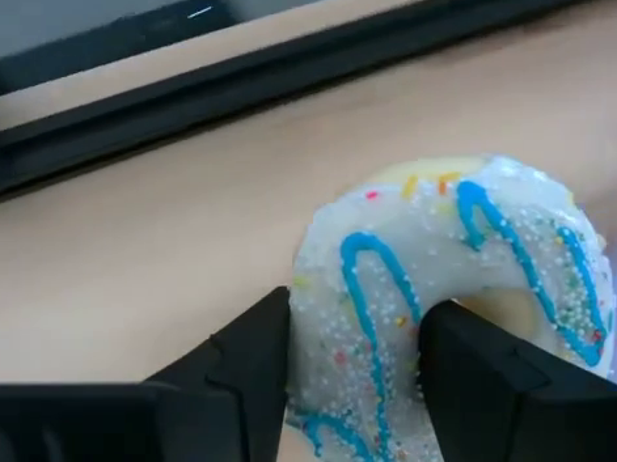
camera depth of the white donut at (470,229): 8.4cm.
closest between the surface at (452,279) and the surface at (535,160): The surface at (452,279).
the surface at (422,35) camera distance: 20.2cm.
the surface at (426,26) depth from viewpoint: 20.1cm.
